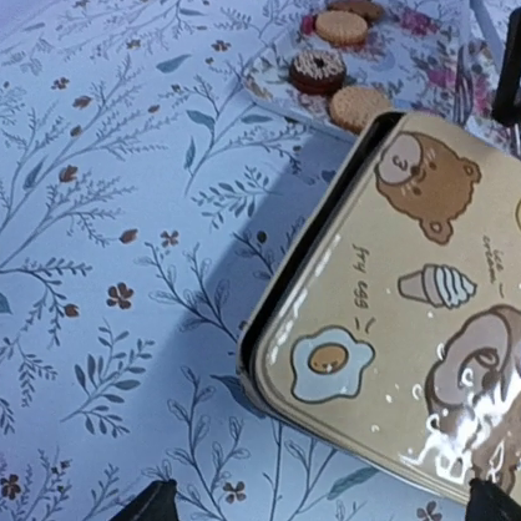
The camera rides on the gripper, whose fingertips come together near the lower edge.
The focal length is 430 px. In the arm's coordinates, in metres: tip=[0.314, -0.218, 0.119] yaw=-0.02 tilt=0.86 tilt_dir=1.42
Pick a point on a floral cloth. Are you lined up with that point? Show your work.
Floral cloth: pixel (127, 202)
Spot straight below the gripper: (287, 483)
Gap right in the picture: about -0.108 m
Gap up in the picture: about 0.160 m
Picture right, in the arm's axes = (cos(yaw), sin(yaw)) = (cos(-0.02), sin(-0.02)) = (1.000, -0.020)
Picture up, in the arm's axes = (-sin(yaw), cos(yaw)) = (0.020, 1.000)
Move = gap right * picture right + gap up * picture up = -0.108 * (1.000, -0.020) + 0.160 * (0.020, 1.000) = (-0.105, 0.162) m
New position = tip + move = (0.314, -0.218) + (-0.105, 0.162) = (0.209, -0.056) m
Length of the move = sqrt((-0.105)^2 + 0.162^2) = 0.193 m
Lined up (within 0.02 m)? 0.193 >= 0.02, so no
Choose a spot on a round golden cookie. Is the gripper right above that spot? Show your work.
Round golden cookie: pixel (338, 28)
Spot straight below the gripper: (287, 483)
Gap right in the picture: about 0.028 m
Gap up in the picture: about 0.354 m
Picture right, in the arm's axes = (cos(yaw), sin(yaw)) = (cos(-0.02), sin(-0.02)) = (1.000, -0.020)
Picture up, in the arm's axes = (-sin(yaw), cos(yaw)) = (0.020, 1.000)
Move = gap right * picture right + gap up * picture up = 0.028 * (1.000, -0.020) + 0.354 * (0.020, 1.000) = (0.035, 0.353) m
New position = tip + move = (0.314, -0.218) + (0.035, 0.353) = (0.349, 0.135) m
Length of the move = sqrt(0.035^2 + 0.353^2) = 0.355 m
Lined up (within 0.02 m)? 0.355 >= 0.02, so no
